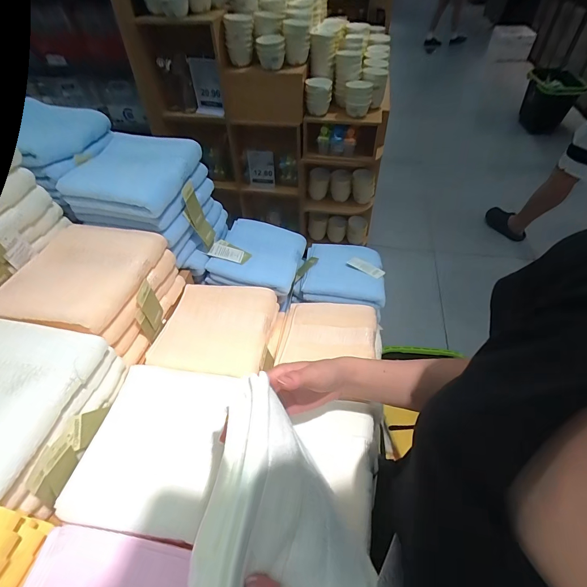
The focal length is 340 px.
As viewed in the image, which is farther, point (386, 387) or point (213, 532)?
point (386, 387)

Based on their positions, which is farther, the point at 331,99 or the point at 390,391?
the point at 331,99

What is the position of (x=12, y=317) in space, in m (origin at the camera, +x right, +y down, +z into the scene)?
(-0.347, 0.030, 0.415)

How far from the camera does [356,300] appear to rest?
2.154ft

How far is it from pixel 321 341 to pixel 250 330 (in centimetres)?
12.7

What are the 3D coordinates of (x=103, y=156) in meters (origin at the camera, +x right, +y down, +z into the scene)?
(-0.326, -0.235, 0.577)

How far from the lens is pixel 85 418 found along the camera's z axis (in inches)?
15.82

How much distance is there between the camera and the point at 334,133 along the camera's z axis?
5.148ft

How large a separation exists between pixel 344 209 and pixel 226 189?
661 millimetres

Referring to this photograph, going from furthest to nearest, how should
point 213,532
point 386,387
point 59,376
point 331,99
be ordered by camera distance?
1. point 331,99
2. point 386,387
3. point 59,376
4. point 213,532

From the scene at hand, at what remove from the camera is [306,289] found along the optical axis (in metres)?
0.664

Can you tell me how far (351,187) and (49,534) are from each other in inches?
68.64

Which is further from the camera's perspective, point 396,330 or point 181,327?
point 396,330

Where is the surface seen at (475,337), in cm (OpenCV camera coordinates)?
(110.6, 26.7, 204.0)

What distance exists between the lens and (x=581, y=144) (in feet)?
5.035

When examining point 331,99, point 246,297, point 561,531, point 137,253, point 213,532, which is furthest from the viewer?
point 331,99

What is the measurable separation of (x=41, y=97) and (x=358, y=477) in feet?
7.794

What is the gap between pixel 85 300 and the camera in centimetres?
42.1

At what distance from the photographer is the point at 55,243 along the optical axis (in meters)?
0.505

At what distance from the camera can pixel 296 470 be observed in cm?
25.7

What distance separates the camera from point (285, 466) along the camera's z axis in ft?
0.816

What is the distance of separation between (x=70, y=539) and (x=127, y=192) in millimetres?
433

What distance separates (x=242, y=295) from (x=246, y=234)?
0.676 ft
